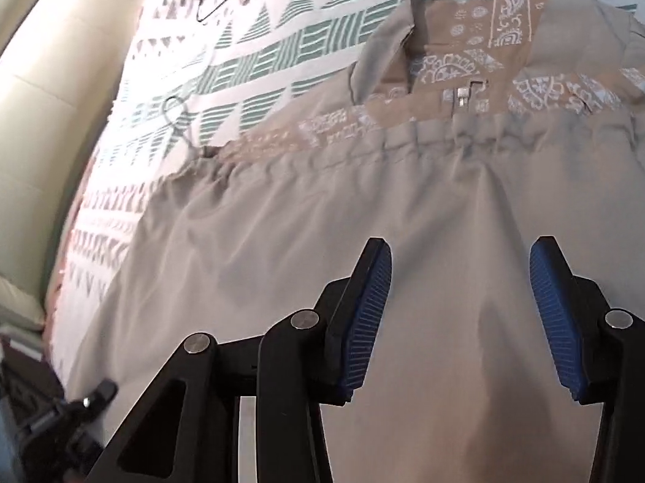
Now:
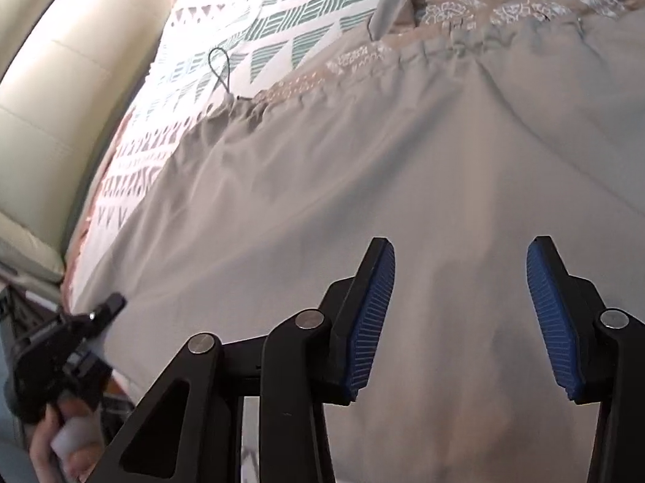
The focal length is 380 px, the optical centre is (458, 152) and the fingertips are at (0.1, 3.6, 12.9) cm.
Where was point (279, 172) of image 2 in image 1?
[243, 276]
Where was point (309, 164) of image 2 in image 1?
[276, 276]
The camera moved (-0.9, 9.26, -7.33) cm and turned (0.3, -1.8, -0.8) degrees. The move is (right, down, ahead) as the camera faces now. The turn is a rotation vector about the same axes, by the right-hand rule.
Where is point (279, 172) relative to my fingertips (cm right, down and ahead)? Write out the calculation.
Match in image 1: (243, 276)
Lens distortion: too large to triangulate
Depth by eye ≈ 30.4 cm
Right of the camera ≈ -15.6 cm
Down from the camera ≈ 1.8 cm
From the fingertips = (right, down, depth) − fingertips = (-15.6, 1.8, 30.4) − (0.1, 3.6, 12.9) = (-15.7, -1.8, 17.5) cm
If I closed now, would that point be between the fingertips? no
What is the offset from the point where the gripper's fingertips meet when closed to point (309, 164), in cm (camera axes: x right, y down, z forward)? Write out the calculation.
Match in image 1: (276, 276)
Lens distortion: too large to triangulate
Depth by eye ≈ 29.5 cm
Right of the camera ≈ -12.2 cm
Down from the camera ≈ 1.1 cm
From the fingertips = (right, down, depth) − fingertips = (-12.2, 1.1, 29.5) − (0.1, 3.6, 12.9) = (-12.3, -2.5, 16.6) cm
If I closed now, would that point be between the fingertips? no
